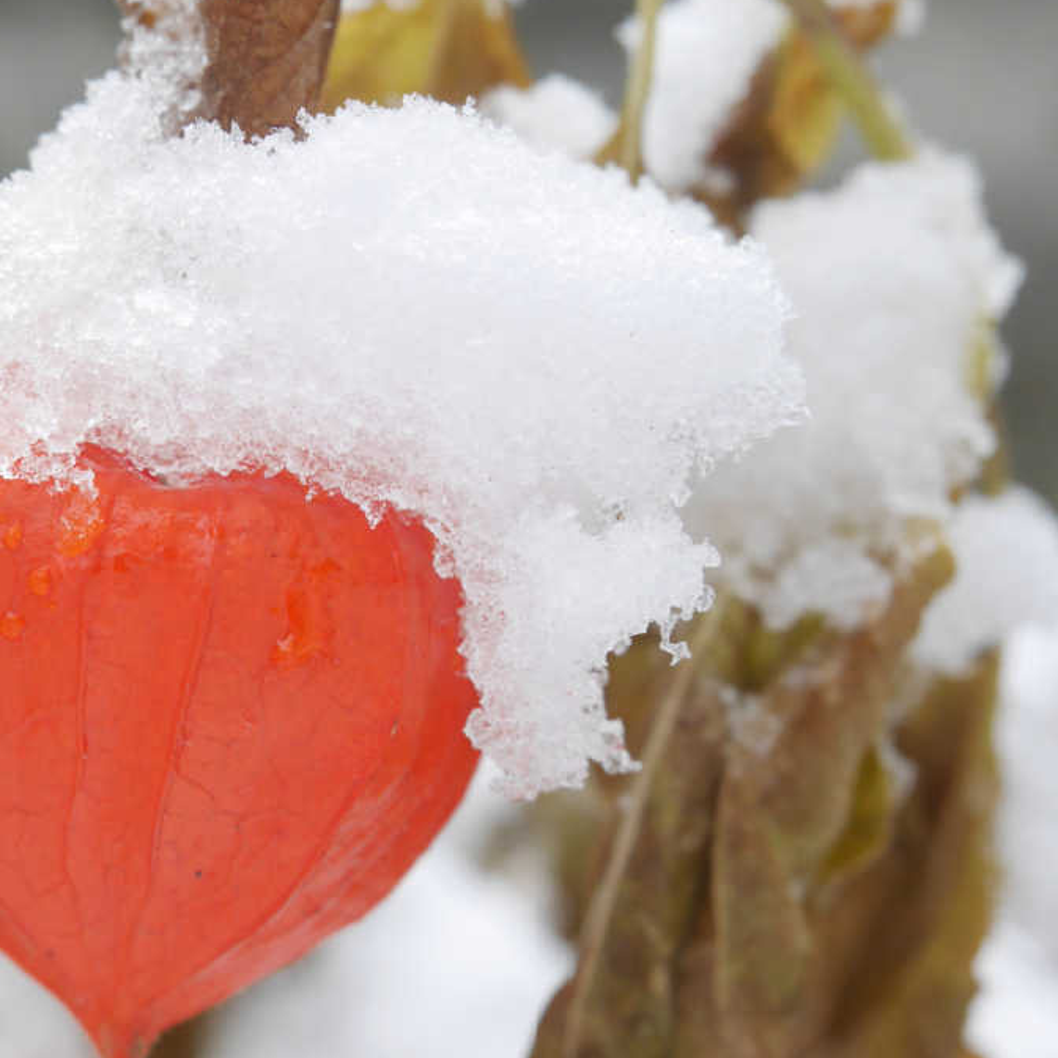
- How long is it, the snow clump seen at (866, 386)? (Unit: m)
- 0.043 m, roughly.
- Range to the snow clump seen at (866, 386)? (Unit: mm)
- It's about 220 mm away.
